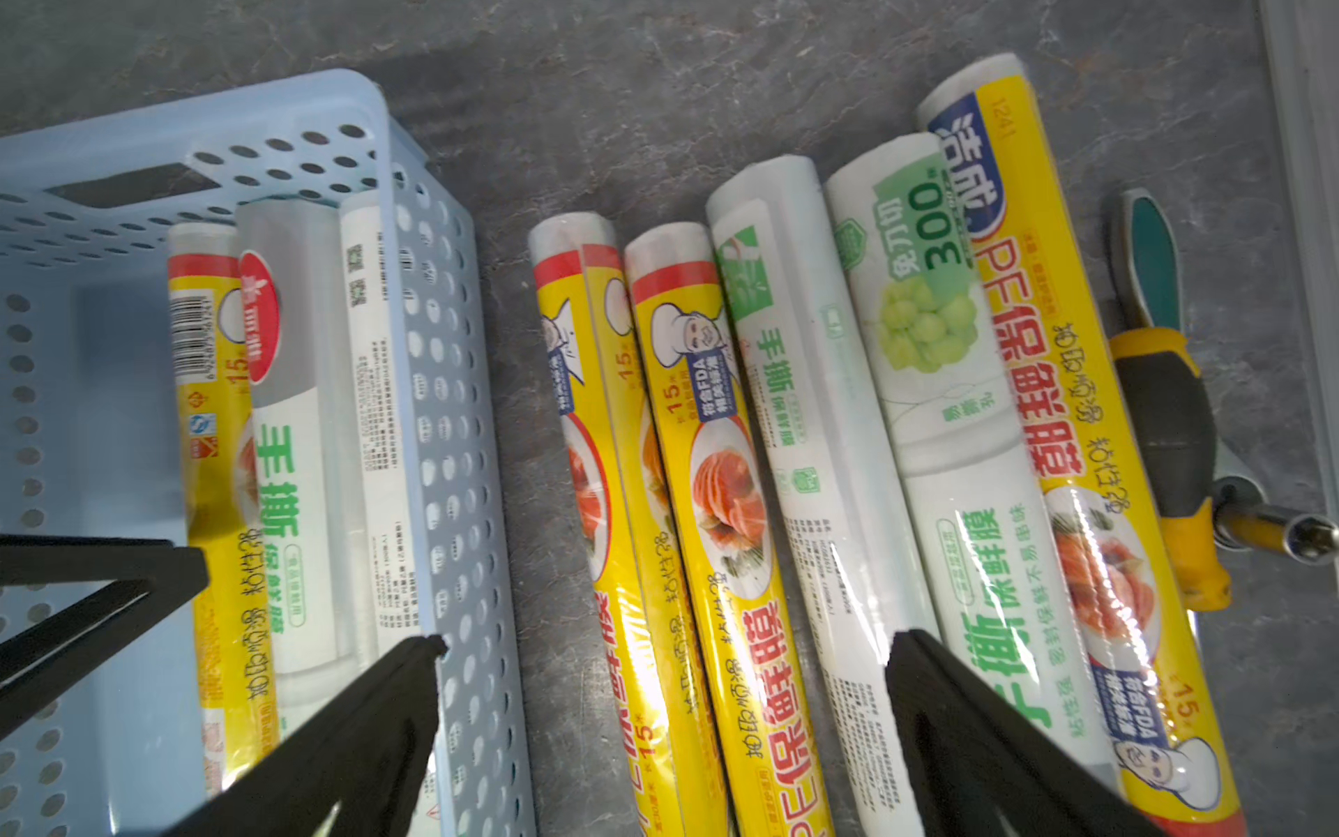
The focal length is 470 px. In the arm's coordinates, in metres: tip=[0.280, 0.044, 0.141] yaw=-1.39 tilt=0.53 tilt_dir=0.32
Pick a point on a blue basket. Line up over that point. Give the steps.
Blue basket: at (109, 425)
Spot straight below the gripper: (682, 550)
Offset right in the image ≈ -0.317 m
Offset up in the image ≈ 0.049 m
Image right, in the arm's axes = (cos(yaw), sin(yaw)) = (cos(-1.39), sin(-1.39)) = (0.180, -0.984)
Image up, in the arm's axes = (-sin(yaw), cos(yaw)) = (0.984, 0.180)
Move = offset right × image right + offset up × image up = -0.317 × (0.180, -0.984) + 0.049 × (0.984, 0.180) = (-0.009, 0.321) m
Target = tip + move = (0.280, 0.044) + (-0.009, 0.321) = (0.271, 0.365) m
Distance to move = √((-0.009)² + 0.321²) = 0.321 m
Lined up to begin with (within 0.02 m)? 0.321 ≥ 0.02, so no
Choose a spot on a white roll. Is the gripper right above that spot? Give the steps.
White roll: at (806, 370)
Spot straight below the gripper: (682, 550)
Offset right in the image ≈ 0.049 m
Offset up in the image ≈ 0.070 m
Image right, in the arm's axes = (cos(yaw), sin(yaw)) = (cos(-1.39), sin(-1.39)) = (0.180, -0.984)
Image up, in the arm's axes = (-sin(yaw), cos(yaw)) = (0.984, 0.180)
Move = offset right × image right + offset up × image up = 0.049 × (0.180, -0.984) + 0.070 × (0.984, 0.180) = (0.078, -0.036) m
Target = tip + move = (0.280, 0.044) + (0.078, -0.036) = (0.358, 0.008) m
Distance to move = √(0.078² + (-0.036)²) = 0.086 m
Lined up (within 0.02 m)? 0.086 ≥ 0.02, so no
